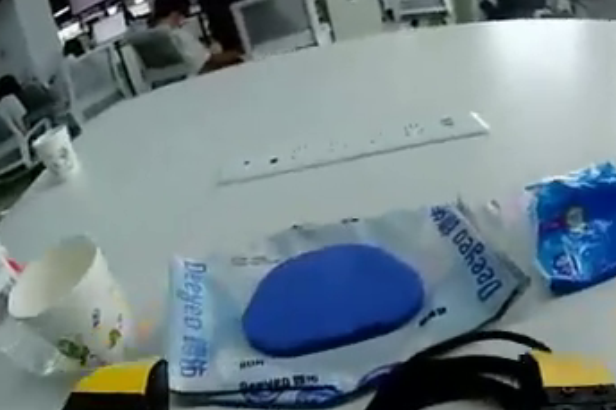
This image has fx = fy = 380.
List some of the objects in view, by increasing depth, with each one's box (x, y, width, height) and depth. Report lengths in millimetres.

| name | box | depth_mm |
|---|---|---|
| paper cup | [7, 236, 127, 131] | 165 |
| wet wipes pack | [168, 204, 362, 204] | 214 |
| white power strip | [218, 113, 271, 71] | 401 |
| paper cup | [32, 125, 49, 54] | 489 |
| office chair | [120, 27, 72, 66] | 2148 |
| office chair | [57, 48, 68, 77] | 2260 |
| computer monitor | [91, 13, 36, 32] | 2638 |

